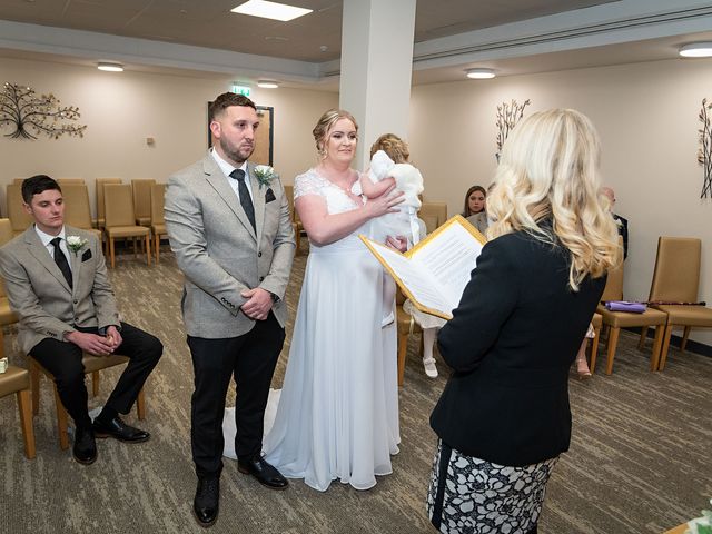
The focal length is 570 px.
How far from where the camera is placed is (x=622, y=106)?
602 centimetres

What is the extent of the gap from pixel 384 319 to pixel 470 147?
6044 mm

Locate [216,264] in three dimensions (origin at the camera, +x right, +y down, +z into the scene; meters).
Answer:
(-0.58, -0.01, 2.34)

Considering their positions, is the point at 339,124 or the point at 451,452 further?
the point at 339,124

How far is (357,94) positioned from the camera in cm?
386

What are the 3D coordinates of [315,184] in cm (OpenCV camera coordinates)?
(-19, -39, 262)

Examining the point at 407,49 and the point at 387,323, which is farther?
the point at 407,49

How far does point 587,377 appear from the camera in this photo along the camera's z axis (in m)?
4.51

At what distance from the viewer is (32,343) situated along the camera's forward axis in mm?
2969

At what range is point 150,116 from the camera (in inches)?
365

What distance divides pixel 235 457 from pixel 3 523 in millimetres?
1053

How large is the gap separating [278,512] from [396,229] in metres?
1.42

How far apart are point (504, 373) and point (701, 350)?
4.89m

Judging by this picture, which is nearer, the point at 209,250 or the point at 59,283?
the point at 209,250

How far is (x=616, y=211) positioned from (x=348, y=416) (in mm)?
4735

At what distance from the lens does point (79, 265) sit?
10.1 ft

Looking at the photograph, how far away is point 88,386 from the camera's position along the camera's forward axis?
389 cm

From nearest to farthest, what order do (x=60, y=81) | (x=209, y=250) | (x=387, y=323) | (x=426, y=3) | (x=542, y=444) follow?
(x=542, y=444) → (x=209, y=250) → (x=387, y=323) → (x=426, y=3) → (x=60, y=81)

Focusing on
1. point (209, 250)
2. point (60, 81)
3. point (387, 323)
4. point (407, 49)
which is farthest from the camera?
point (60, 81)

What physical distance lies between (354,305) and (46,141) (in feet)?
25.4

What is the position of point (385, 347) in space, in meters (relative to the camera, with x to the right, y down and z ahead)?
(0.15, 0.41, 2.91)

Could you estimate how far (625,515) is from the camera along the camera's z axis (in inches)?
108

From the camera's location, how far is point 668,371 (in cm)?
480
